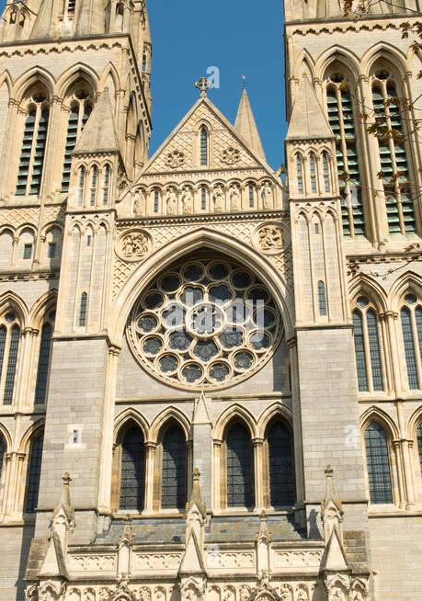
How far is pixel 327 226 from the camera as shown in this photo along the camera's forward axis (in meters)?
27.3

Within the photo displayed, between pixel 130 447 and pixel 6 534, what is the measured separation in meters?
4.48

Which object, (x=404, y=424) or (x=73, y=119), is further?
(x=73, y=119)

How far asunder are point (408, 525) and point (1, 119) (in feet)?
69.5

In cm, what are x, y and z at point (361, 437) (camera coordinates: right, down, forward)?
(434, 395, 2458)

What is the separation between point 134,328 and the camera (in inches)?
1108

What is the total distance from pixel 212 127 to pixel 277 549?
52.4 ft

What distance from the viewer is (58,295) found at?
27640mm

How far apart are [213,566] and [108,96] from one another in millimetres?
18197

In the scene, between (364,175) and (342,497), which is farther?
(364,175)

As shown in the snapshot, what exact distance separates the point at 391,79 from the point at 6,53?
596 inches

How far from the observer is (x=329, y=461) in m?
23.3

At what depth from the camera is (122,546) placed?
854 inches

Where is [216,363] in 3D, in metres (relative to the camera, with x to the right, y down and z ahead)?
(0.18, 2.00, 27.19)

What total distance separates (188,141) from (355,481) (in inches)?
558

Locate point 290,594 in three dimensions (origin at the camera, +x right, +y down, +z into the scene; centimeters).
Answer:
(194, 721, 2075)

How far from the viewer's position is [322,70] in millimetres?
33359

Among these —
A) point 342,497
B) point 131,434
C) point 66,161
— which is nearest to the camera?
point 342,497

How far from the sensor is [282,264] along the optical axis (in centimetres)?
2784

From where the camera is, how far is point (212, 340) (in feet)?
90.8

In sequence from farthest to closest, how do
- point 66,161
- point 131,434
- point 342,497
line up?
point 66,161, point 131,434, point 342,497

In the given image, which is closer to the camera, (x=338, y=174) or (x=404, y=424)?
(x=404, y=424)

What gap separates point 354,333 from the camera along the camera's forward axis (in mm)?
27650
